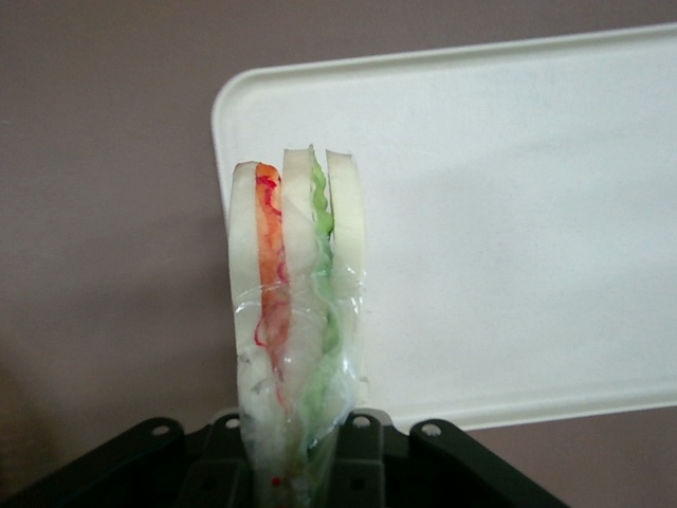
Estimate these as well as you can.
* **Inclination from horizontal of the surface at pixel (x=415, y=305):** 1 deg
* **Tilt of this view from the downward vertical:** 7 deg
